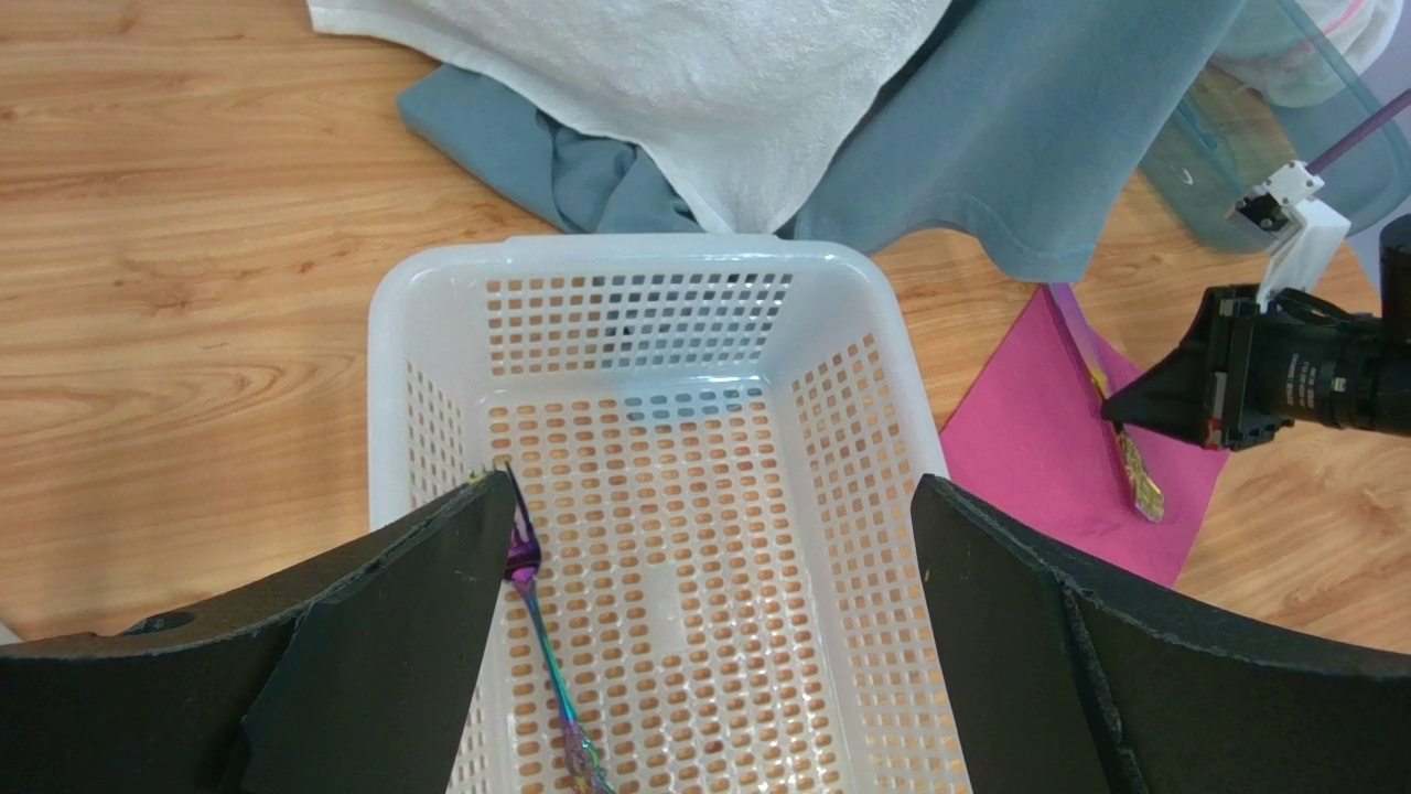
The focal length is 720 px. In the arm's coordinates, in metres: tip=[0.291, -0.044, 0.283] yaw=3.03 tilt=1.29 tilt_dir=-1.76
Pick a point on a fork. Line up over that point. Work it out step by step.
Fork: at (526, 558)
Where the gripper would land: (590, 625)
Gap right in the picture: about -0.038 m
Gap up in the picture: about 0.033 m
Picture right, in the arm's axes = (cos(yaw), sin(yaw)) = (cos(3.03), sin(3.03)) = (-0.994, 0.111)
Picture up, in the arm's axes = (-sin(yaw), cos(yaw)) = (-0.111, -0.994)
Move = gap right * picture right + gap up * picture up = -0.038 * (-0.994, 0.111) + 0.033 * (-0.111, -0.994) = (0.034, -0.037) m
New position = tip + move = (0.291, -0.044) + (0.034, -0.037) = (0.325, -0.081) m
Distance to move = sqrt(0.034^2 + (-0.037)^2) = 0.050 m
Lined up already (within 0.02 m)? 0.050 >= 0.02, so no
